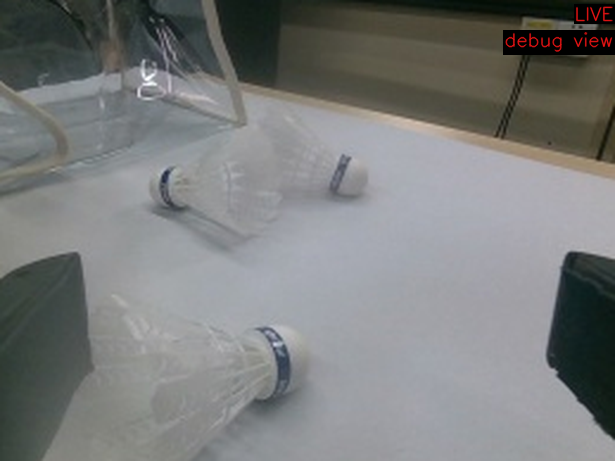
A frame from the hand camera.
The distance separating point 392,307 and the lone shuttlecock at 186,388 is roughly 13cm.
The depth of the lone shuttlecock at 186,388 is 14cm.
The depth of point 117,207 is 33cm.
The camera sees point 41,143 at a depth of 40cm.
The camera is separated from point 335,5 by 181cm.
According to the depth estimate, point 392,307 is 25cm from the camera.
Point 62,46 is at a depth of 35cm.
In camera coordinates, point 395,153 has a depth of 43cm.
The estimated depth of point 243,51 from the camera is 130cm.
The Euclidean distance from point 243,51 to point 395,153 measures 98cm.
